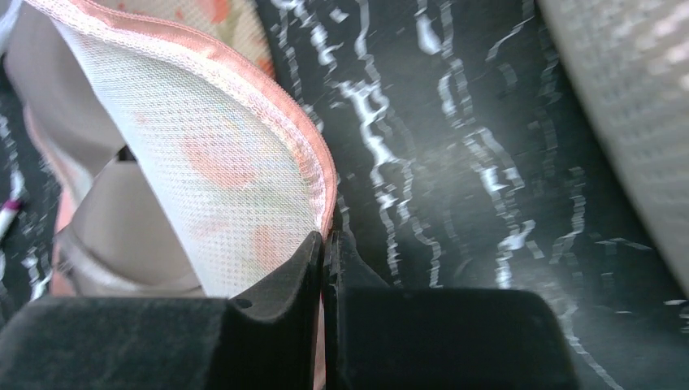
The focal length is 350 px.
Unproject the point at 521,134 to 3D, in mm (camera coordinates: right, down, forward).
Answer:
(106, -39, 210)

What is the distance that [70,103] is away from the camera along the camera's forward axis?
0.237 m

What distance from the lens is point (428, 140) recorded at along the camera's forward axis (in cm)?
22.4

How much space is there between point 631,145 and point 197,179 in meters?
0.205

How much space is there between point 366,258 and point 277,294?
0.155m

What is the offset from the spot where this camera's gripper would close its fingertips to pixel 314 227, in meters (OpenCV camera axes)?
(-0.005, -0.005, 0.002)

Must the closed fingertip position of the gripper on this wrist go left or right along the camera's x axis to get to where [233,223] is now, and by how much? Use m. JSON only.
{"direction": "left", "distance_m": 0.044}

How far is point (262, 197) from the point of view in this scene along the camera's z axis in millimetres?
157

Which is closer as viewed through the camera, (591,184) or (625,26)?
(625,26)

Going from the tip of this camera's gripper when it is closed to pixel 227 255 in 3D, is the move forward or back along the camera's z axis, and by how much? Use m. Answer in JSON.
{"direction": "forward", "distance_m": 0.019}

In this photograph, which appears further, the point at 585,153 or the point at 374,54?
the point at 374,54

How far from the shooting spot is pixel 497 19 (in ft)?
0.708

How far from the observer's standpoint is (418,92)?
226 mm

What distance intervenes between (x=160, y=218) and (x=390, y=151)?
0.157 m

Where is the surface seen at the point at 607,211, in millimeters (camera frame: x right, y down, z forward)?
(149, 7, 197)

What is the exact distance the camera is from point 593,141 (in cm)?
20.0

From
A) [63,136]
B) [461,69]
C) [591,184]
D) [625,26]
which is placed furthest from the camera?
[63,136]

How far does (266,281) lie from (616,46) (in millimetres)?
169

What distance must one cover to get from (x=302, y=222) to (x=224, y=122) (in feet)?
0.178

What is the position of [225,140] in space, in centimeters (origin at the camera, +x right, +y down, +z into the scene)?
(-5.2, -2.5, 15.4)

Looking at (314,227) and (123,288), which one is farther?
(123,288)

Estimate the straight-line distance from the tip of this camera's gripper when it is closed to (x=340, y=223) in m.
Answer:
0.087

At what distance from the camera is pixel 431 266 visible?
22.1 centimetres

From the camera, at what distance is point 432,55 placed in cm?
22.5

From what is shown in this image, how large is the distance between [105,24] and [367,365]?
6.53 inches

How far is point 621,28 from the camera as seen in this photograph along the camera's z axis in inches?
5.47

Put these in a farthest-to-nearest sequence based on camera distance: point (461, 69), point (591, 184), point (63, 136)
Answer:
point (63, 136) → point (461, 69) → point (591, 184)
